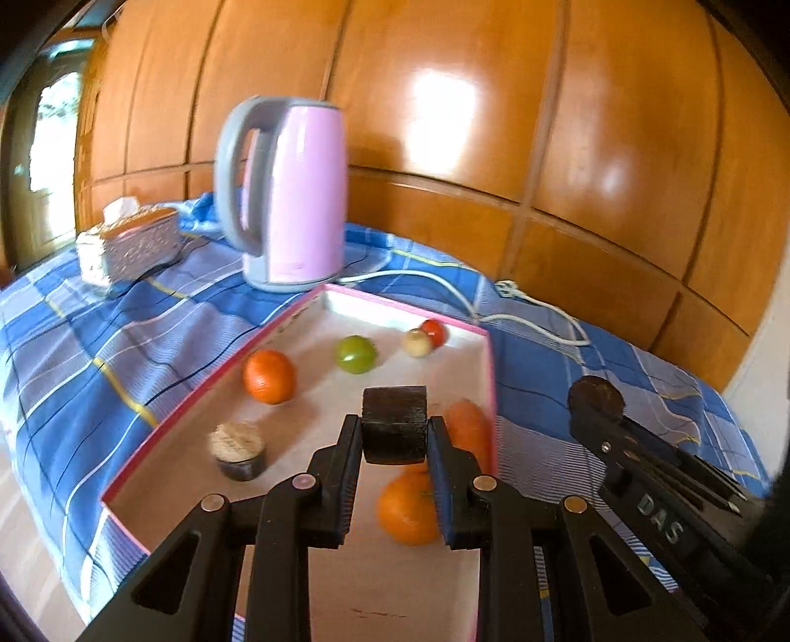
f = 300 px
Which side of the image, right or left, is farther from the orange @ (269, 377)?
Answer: right
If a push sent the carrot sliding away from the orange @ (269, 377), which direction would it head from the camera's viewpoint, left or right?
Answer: right
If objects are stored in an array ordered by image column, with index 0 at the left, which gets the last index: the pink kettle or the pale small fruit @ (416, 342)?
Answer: the pale small fruit
